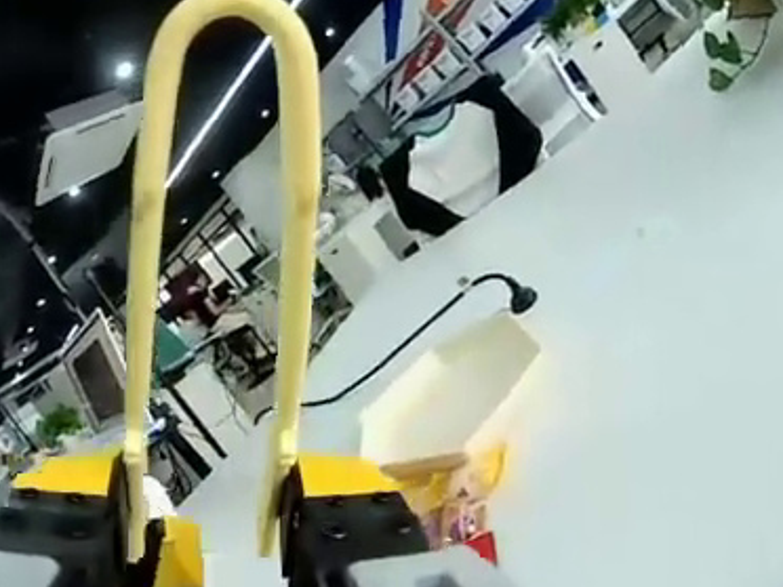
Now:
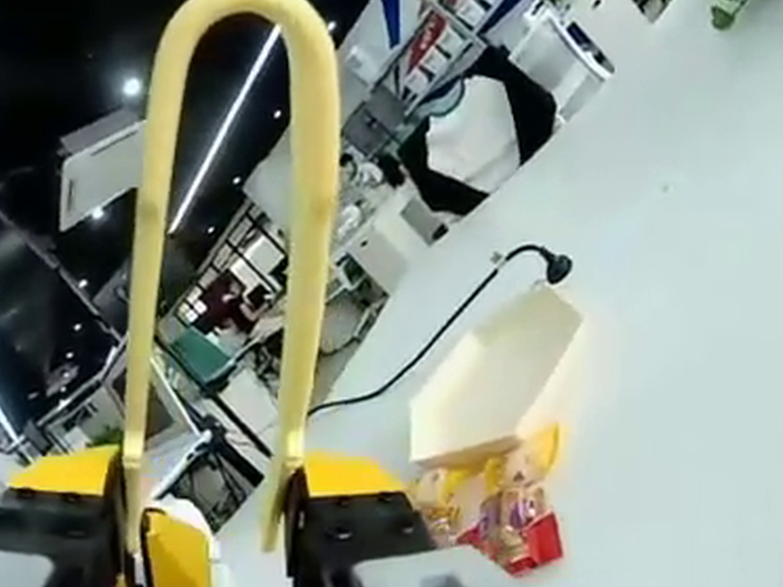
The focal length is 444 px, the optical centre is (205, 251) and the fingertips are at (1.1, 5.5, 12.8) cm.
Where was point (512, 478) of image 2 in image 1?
[456, 494]
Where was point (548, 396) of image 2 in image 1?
[499, 419]
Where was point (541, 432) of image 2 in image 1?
[489, 452]
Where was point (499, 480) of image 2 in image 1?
[443, 495]
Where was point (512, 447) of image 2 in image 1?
[459, 463]
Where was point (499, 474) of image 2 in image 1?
[443, 489]
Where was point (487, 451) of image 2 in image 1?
[433, 465]
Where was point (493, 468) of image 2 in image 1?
[438, 482]
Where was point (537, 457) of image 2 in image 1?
[482, 476]
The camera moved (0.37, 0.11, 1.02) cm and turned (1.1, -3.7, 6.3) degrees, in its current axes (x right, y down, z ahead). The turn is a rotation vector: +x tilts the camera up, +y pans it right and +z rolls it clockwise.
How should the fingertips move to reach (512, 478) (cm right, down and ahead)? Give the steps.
In image 1: (456, 494)
Lens distortion: too large to triangulate
Depth by eye ≈ 21.7 cm
Right of the camera ≈ 20.8 cm
Down from the camera ≈ 15.4 cm
From the fingertips = (right, down, depth) - fingertips = (20.8, 15.4, 21.7) - (1.1, 5.5, 12.8) = (19.7, 9.9, 8.9) cm
Is that point where the fingertips would close? no
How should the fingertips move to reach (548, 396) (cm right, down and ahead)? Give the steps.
In image 1: (499, 419)
Lens distortion: too large to triangulate
Depth by eye ≈ 23.7 cm
Right of the camera ≈ 24.9 cm
Down from the camera ≈ 10.6 cm
From the fingertips = (right, down, depth) - fingertips = (24.9, 10.6, 23.7) - (1.1, 5.5, 12.8) = (23.8, 5.1, 10.9) cm
Is that point where the fingertips would close? no
